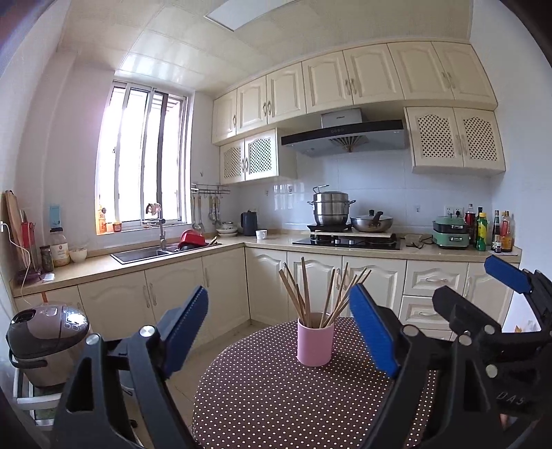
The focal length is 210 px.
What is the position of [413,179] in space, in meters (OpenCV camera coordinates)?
(1.085, -0.411, 1.410)

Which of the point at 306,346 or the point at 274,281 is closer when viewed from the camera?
the point at 306,346

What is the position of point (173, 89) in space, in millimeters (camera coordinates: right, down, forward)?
(-1066, -1450, 1621)

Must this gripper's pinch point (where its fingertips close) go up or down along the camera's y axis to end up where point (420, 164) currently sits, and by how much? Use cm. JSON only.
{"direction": "up", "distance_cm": 47.2}

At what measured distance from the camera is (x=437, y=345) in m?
0.061

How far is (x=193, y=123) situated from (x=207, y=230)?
113.6 centimetres

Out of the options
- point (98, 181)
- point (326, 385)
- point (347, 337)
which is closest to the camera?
point (326, 385)

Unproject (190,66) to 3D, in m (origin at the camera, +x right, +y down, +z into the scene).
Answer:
(-0.756, -1.434, 1.315)

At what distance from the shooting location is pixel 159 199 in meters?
1.712

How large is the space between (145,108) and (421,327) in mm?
2799

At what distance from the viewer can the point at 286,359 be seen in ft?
1.440

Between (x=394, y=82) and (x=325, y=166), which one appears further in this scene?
(x=325, y=166)

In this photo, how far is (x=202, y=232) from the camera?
2032mm

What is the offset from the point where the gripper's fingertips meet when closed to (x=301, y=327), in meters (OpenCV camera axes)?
(0.049, 0.164, 0.273)

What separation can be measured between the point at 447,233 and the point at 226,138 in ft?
6.742

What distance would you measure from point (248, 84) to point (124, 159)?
1351 millimetres

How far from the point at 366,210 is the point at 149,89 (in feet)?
7.651

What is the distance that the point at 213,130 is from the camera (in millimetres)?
2046

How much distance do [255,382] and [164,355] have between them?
0.395 meters

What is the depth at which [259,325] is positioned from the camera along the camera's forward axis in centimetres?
174.4

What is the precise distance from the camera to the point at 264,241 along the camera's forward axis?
169.0 cm

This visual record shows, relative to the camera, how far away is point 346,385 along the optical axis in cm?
32.7

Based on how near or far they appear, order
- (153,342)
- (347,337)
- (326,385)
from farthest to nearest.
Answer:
1. (347,337)
2. (326,385)
3. (153,342)

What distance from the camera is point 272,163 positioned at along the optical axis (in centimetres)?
178.7

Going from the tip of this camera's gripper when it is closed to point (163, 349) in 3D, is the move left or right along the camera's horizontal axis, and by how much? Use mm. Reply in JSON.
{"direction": "left", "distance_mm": 47}

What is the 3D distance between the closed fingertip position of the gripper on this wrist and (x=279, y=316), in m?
1.625

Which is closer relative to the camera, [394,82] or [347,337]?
[347,337]
